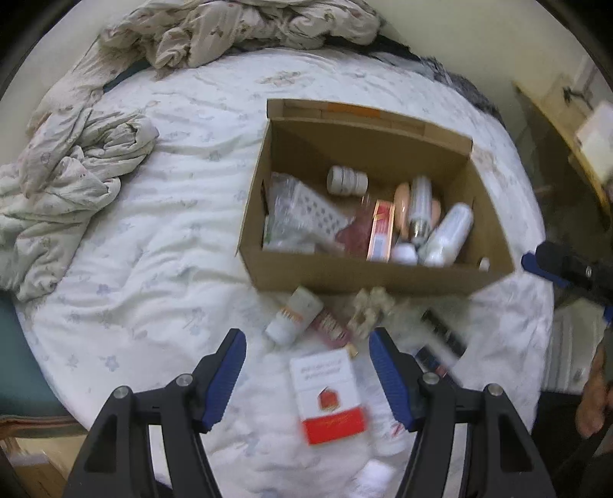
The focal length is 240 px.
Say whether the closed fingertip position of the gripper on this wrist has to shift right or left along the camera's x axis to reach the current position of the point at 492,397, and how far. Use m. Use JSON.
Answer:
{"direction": "right", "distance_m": 0.065}

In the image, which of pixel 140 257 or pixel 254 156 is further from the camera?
pixel 254 156

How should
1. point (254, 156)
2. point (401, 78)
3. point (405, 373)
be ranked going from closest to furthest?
point (405, 373) < point (254, 156) < point (401, 78)

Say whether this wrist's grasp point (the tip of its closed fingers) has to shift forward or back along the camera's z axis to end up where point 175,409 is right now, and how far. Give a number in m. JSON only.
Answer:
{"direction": "back", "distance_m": 0.074}

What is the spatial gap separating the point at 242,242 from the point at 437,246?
202 mm

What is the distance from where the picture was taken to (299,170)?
0.312 metres

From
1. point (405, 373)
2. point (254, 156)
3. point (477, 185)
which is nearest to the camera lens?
point (405, 373)

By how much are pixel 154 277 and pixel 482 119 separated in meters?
0.978

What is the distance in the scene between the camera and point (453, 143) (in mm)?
286

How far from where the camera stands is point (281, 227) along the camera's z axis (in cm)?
22.3

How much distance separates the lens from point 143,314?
22.7cm

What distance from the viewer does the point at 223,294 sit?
0.248 metres

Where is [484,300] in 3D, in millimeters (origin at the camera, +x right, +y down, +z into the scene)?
(251, 44, 267)

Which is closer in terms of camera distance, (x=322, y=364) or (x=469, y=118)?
(x=322, y=364)

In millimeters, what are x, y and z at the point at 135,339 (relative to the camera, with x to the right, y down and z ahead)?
(-201, 82, 213)

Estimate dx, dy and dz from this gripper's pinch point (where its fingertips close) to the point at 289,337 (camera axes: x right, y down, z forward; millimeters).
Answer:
(-18, 30, 90)

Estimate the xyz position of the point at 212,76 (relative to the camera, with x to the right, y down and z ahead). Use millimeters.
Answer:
(-301, -607, 512)

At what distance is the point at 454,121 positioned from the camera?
469mm

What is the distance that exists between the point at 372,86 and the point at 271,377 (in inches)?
28.09

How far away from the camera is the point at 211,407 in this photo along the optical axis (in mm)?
66

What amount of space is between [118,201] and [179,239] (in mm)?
173

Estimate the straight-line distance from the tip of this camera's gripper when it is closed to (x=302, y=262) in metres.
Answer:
0.067

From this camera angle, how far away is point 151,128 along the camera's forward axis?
31.4cm

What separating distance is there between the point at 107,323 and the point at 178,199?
0.666 ft

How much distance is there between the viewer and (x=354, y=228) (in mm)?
265

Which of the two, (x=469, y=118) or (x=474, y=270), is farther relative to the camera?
(x=469, y=118)

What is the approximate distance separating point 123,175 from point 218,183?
0.220 metres
